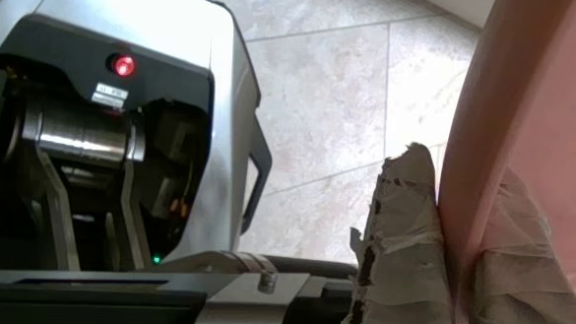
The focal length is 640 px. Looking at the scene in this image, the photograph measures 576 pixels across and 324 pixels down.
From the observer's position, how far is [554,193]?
0.173m

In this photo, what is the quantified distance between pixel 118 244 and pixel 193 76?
0.260 meters

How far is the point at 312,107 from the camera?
4.490ft

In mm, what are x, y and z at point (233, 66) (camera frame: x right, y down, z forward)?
(-74, -141, 986)

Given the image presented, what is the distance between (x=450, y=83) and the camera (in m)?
1.526

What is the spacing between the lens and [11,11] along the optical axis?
829 mm

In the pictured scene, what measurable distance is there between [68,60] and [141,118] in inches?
5.36

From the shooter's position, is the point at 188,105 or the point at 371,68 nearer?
the point at 188,105

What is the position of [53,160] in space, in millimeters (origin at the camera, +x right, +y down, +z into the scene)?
(-306, 0, 913)

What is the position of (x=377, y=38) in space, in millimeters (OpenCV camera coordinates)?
(200, -267, 1390)

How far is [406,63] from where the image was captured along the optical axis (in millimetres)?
1446

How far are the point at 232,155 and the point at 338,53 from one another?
0.460 metres

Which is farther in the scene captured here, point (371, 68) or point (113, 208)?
point (371, 68)

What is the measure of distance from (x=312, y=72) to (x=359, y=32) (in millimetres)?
137

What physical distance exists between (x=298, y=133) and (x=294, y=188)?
125mm

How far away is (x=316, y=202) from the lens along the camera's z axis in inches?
57.21

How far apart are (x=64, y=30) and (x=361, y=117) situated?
2.396 ft

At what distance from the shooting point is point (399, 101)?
1.475 metres

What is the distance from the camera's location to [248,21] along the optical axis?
4.061ft

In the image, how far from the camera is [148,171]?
995mm
